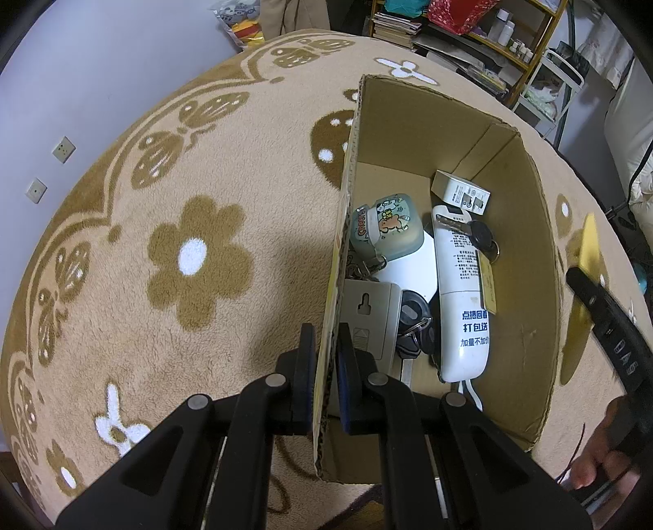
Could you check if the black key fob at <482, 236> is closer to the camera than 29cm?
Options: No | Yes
Yes
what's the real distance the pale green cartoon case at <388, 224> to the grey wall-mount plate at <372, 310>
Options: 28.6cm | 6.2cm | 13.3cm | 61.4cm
6.2cm
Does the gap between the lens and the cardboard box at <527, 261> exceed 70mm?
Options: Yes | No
Yes
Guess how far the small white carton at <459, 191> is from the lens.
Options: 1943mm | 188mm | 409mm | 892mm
188mm
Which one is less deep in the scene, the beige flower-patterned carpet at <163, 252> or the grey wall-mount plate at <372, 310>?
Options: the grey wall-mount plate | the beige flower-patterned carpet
the grey wall-mount plate
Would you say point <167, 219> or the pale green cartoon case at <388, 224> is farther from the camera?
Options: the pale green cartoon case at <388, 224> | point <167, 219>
point <167, 219>
